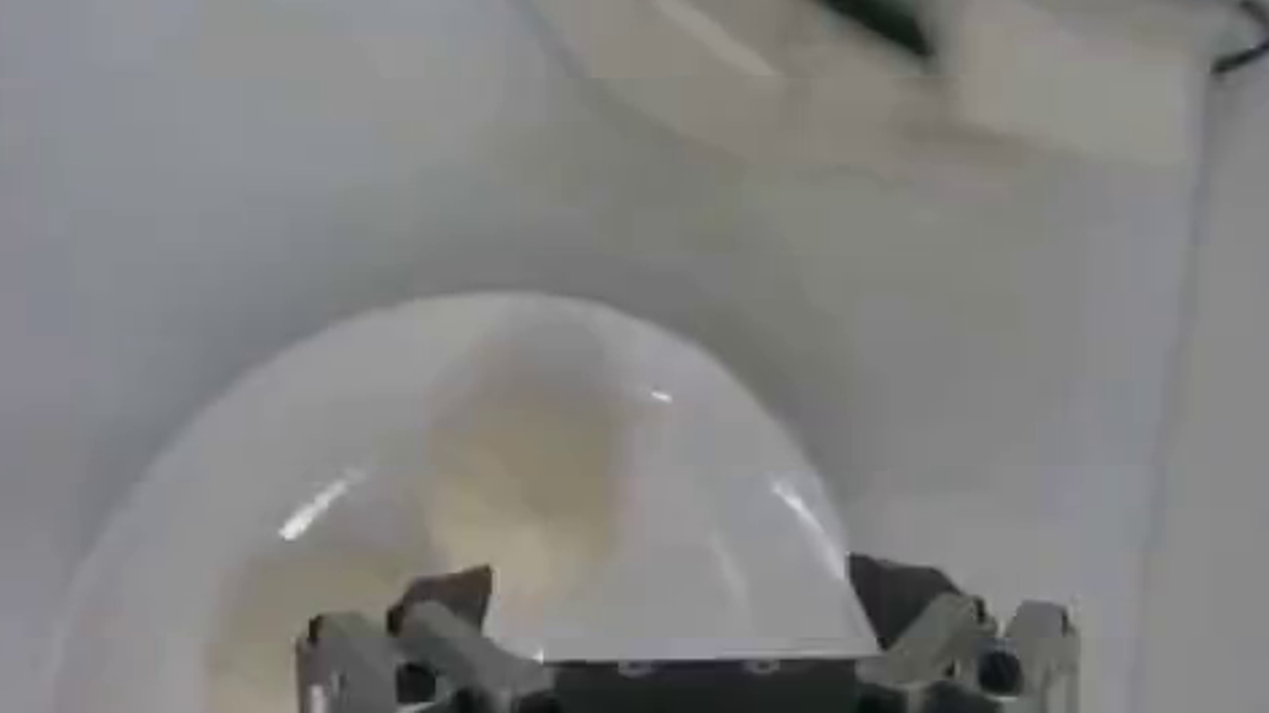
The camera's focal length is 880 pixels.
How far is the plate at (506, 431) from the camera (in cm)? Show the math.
Actual size ≈ 27.4 cm
Edges: (54, 691), (778, 423)
Size in pixels = √((778 - 54)² + (691 - 423)²) = 772 px
Depth = focal length × actual size / size in pixels = 880 × 27.4 / 772 = 31.2 cm
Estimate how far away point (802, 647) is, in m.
0.383
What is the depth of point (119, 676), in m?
0.288
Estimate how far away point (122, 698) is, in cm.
28.9
